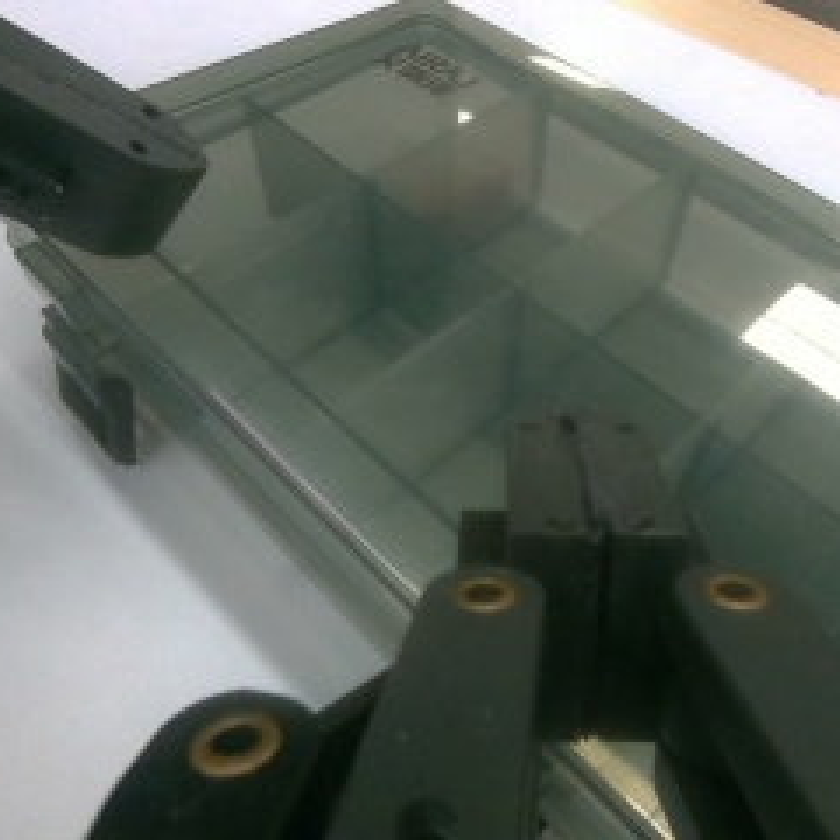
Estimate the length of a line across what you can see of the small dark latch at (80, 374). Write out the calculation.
Physical size ≈ 3.0 cm
Edges: (42, 329), (135, 438)
Size in the image = sqrt((135 - 42)^2 + (438 - 329)^2) = 143 px
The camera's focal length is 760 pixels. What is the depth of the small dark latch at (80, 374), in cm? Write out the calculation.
Distance from the camera = focal length * physical size / size in the image = 760 * 3.0 / 143 = 15.9 cm
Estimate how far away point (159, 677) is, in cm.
15.0
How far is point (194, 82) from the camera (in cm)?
19.9
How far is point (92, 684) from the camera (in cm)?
14.9
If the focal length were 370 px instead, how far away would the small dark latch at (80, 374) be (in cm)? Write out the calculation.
Distance from the camera = focal length * physical size / size in the image = 370 * 3.0 / 143 = 7.8 cm
